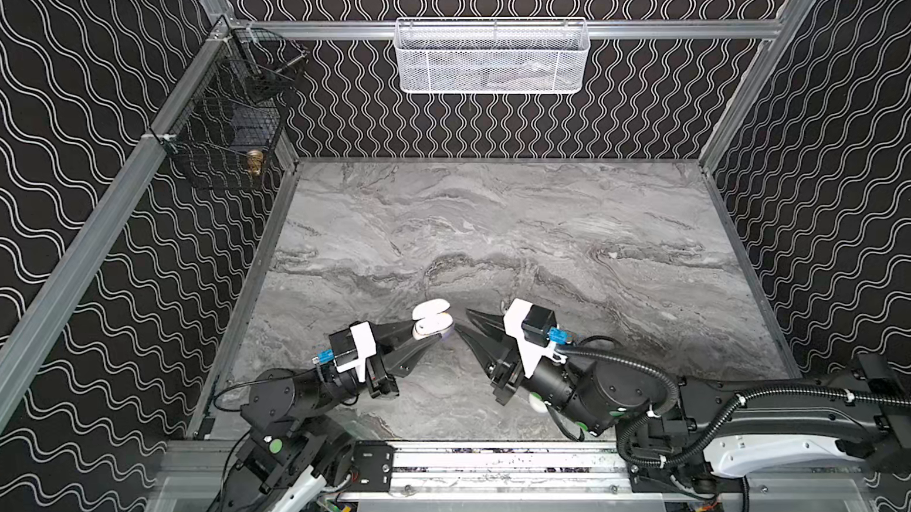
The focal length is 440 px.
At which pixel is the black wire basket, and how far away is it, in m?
(238, 97), 1.018 m
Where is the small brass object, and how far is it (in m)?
(254, 158), 0.825 m
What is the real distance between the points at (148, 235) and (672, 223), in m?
1.105
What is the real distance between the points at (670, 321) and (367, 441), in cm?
65.2
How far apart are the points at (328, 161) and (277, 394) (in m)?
0.852
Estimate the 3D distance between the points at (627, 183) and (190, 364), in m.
1.082
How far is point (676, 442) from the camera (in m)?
0.465
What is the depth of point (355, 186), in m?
1.170
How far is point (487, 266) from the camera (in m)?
1.019
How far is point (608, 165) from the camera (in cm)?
122.9
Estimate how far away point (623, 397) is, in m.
0.420
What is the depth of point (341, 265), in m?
1.017
